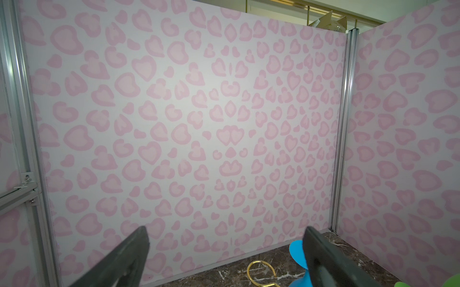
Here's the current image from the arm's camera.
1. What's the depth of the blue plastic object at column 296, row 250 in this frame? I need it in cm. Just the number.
33.3
